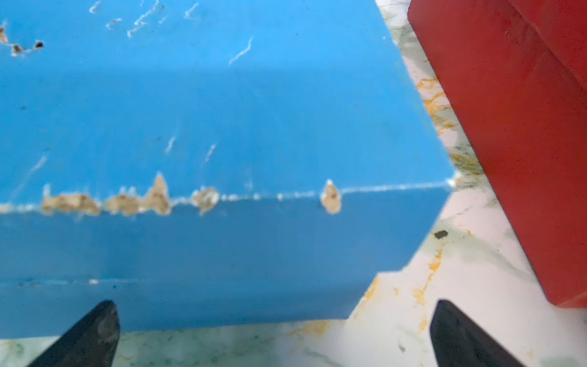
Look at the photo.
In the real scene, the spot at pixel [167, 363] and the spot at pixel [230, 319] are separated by 3.4 centimetres, point to point.
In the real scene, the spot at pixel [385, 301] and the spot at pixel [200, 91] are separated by 13.7 centimetres, point to point.
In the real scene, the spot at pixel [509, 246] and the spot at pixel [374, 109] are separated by 15.7 centimetres, point to point.
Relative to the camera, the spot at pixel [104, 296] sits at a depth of 10.1 centimetres.
